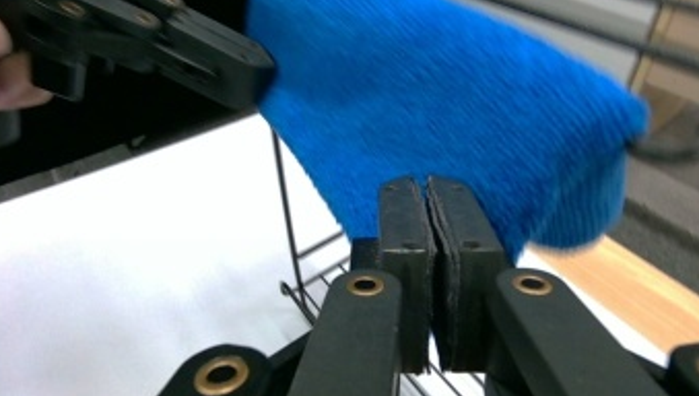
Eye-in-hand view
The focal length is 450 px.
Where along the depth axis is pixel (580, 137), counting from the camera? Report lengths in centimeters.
The depth is 10.4 cm.

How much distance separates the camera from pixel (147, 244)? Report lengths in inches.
Estimated at 17.3 in.

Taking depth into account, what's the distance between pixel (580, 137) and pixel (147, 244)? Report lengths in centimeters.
About 42.0 cm, straight-line.

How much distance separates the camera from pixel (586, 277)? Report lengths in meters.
0.405 m, roughly.

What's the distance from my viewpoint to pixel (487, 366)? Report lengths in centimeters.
It's 7.5 cm away.

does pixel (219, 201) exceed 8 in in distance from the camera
Yes

